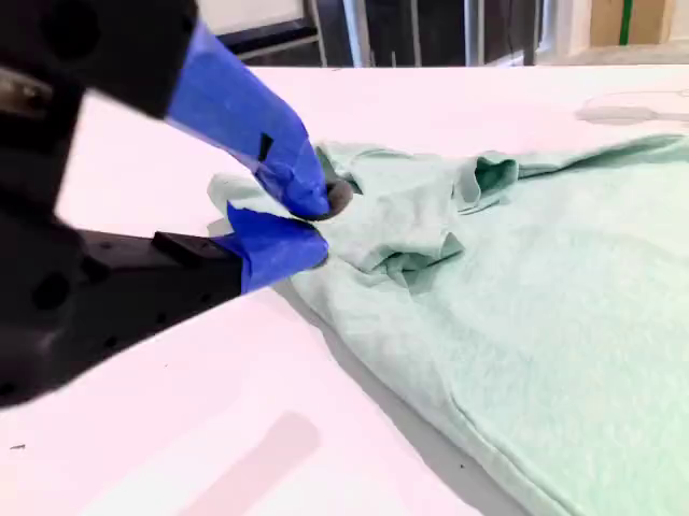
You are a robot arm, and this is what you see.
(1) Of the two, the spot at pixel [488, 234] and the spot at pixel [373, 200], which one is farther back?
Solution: Out of the spot at pixel [488, 234] and the spot at pixel [373, 200], the one further from the camera is the spot at pixel [373, 200].
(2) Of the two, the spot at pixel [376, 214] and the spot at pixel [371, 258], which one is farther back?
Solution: Out of the spot at pixel [376, 214] and the spot at pixel [371, 258], the one further from the camera is the spot at pixel [376, 214].
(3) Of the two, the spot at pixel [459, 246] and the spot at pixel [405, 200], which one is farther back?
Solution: Out of the spot at pixel [459, 246] and the spot at pixel [405, 200], the one further from the camera is the spot at pixel [405, 200].
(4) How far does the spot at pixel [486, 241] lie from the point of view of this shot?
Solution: The spot at pixel [486, 241] has a depth from the camera of 21.8 centimeters.
